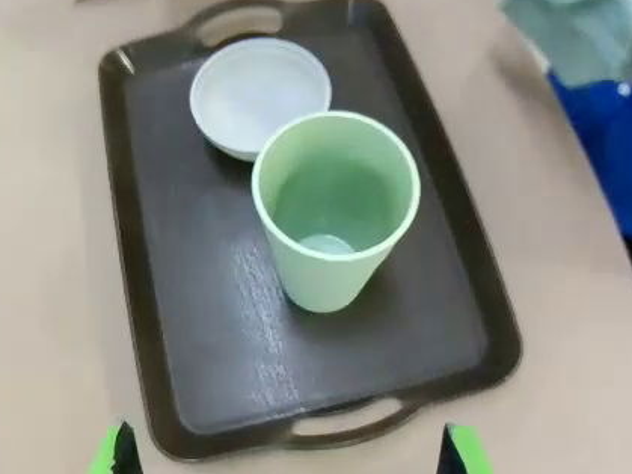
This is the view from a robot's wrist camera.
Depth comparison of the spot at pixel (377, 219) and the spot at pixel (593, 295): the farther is the spot at pixel (593, 295).
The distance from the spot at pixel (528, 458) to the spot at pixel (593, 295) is 15.4 cm.
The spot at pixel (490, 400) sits 40.4 cm from the camera.
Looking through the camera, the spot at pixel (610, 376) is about 41.3 cm away.
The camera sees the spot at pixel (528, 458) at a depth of 38.8 cm.
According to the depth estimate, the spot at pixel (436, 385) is 39.8 cm from the camera.
